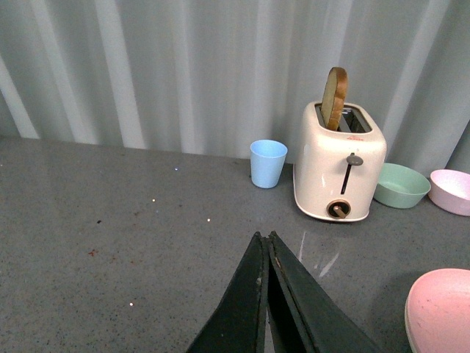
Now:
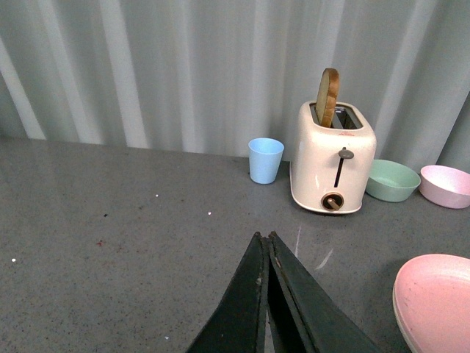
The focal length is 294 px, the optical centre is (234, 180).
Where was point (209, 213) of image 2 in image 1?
[208, 220]
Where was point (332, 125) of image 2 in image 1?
[339, 128]
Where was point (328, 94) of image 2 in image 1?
[335, 95]
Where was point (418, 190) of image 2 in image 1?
[427, 196]
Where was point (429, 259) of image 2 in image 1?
[444, 273]
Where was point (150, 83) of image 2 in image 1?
[147, 81]
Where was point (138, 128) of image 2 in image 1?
[135, 128]
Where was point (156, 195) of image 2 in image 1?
[153, 200]
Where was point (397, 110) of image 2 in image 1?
[406, 112]
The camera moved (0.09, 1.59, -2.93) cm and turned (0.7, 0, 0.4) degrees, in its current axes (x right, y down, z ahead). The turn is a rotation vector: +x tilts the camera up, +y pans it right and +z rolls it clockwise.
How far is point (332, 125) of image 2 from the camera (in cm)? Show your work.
Match in image 1: (339, 128)
Lens distortion: small
Corrected for the turn = (339, 128) rotated by (-0.7, 0, -0.4) degrees = (338, 131)
Parallax in x = 338 - 332 = 6 px, too small to triangulate
Estimated depth ≈ 54.5 cm
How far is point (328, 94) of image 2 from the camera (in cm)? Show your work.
Match in image 1: (335, 95)
Lens distortion: small
Corrected for the turn = (335, 95) rotated by (-0.7, 0, -0.4) degrees = (334, 98)
Parallax in x = 334 - 328 = 6 px, too small to triangulate
Estimated depth ≈ 51.9 cm
